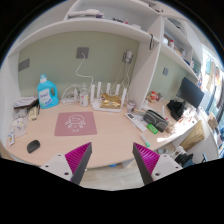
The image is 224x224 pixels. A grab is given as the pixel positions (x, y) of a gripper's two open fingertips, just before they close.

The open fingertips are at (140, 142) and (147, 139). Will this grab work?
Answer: Yes

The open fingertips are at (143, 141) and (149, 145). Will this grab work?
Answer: No

